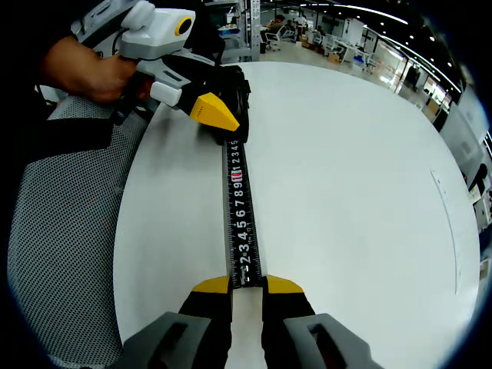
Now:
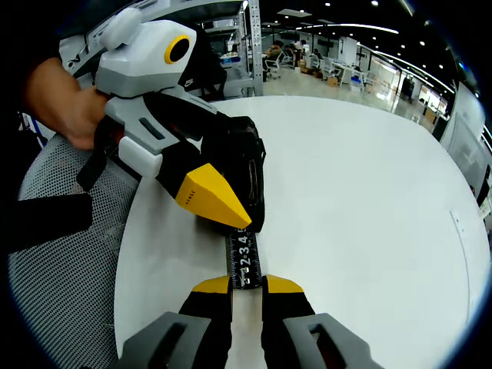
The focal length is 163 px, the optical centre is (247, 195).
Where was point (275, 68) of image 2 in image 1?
[275, 40]
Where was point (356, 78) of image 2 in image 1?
[359, 58]
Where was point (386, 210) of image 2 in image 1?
[356, 143]
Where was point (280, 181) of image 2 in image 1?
[264, 114]
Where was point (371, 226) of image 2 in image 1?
[341, 150]
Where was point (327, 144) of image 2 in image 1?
[307, 94]
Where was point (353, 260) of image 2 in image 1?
[323, 168]
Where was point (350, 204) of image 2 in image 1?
[322, 132]
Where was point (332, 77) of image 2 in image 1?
[334, 54]
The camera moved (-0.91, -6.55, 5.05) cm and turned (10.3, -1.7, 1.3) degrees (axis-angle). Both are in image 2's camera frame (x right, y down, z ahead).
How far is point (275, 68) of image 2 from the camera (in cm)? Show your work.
In image 1: (275, 40)
Lens distortion: too large to triangulate
Depth by eye ≈ 329.1 cm
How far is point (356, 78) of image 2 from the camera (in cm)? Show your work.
In image 1: (359, 58)
Lens distortion: too large to triangulate
Depth by eye ≈ 264.8 cm
